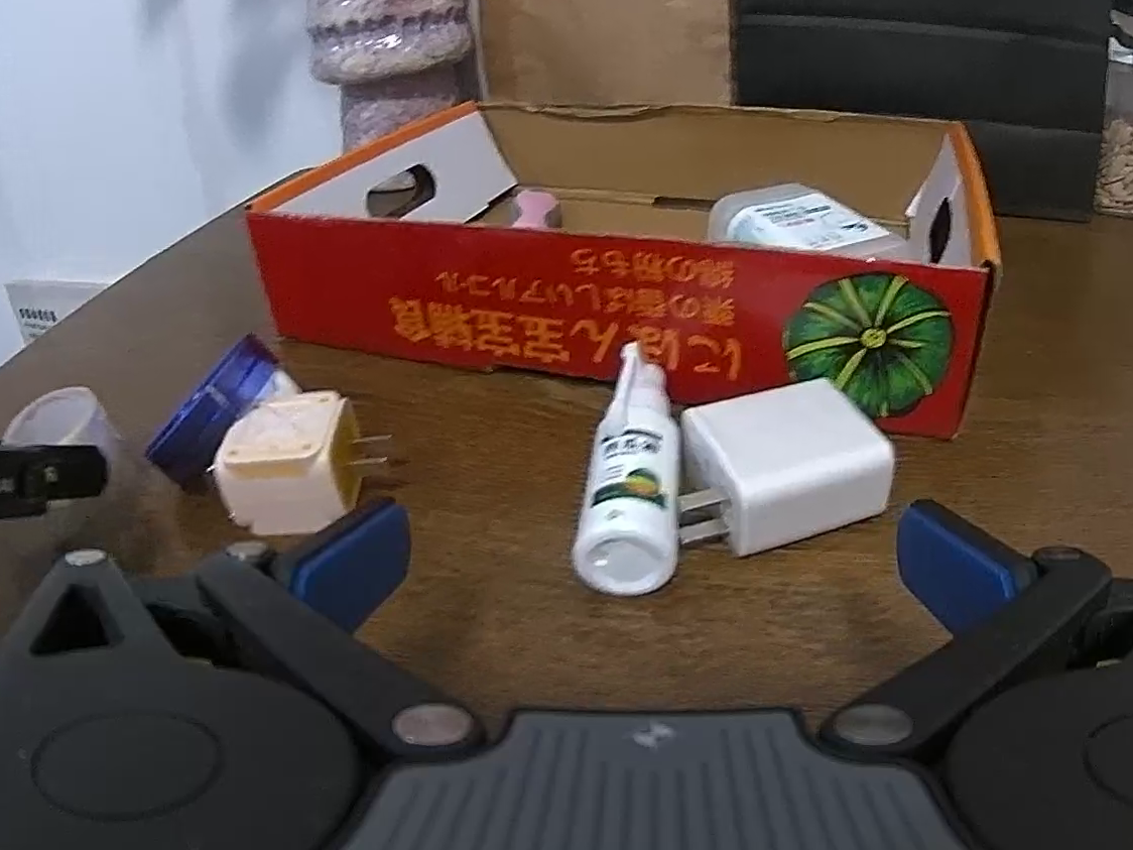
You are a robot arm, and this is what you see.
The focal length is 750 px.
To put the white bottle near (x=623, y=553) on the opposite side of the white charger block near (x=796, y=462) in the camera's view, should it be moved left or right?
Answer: right
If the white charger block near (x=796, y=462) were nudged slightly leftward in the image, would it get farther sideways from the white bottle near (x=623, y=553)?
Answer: no
